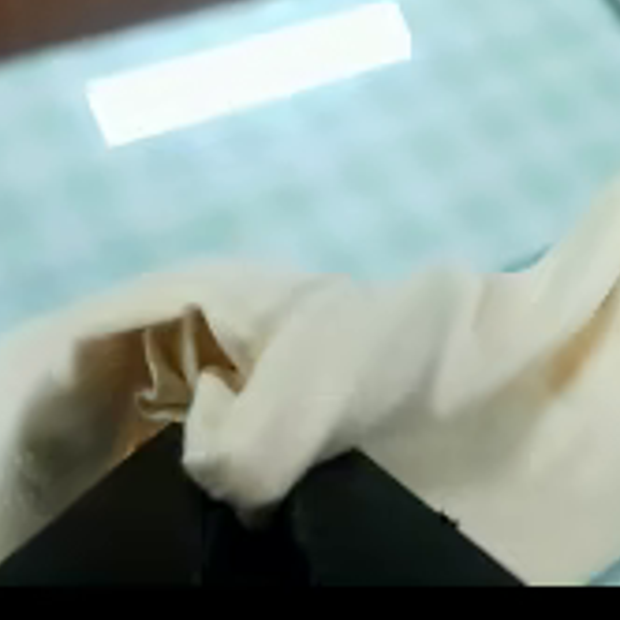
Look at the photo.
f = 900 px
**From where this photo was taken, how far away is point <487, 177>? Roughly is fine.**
33 inches

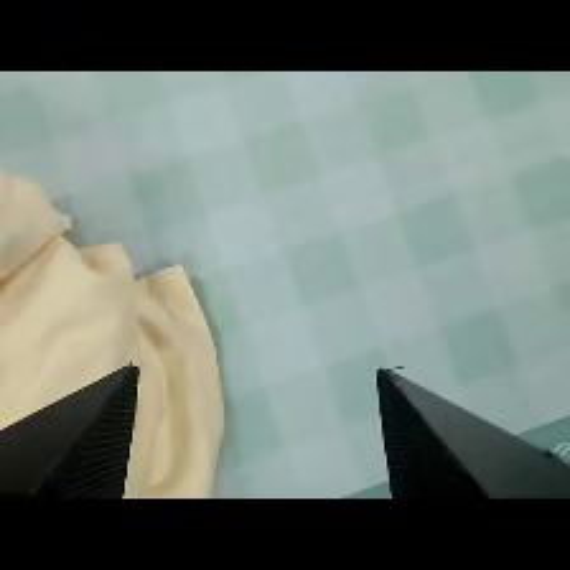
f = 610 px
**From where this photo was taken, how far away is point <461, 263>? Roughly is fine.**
15 inches

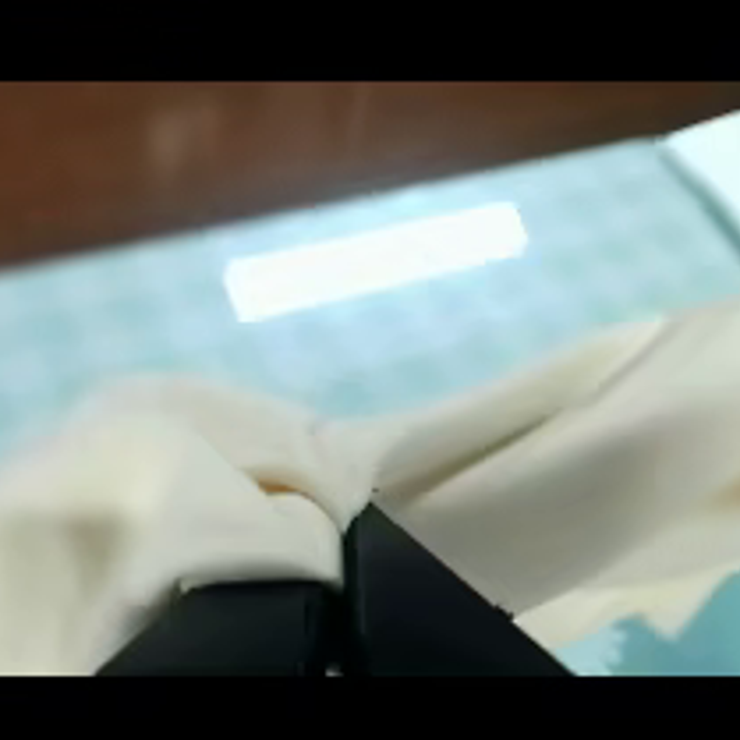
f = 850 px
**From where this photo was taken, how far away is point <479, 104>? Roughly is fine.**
43 inches

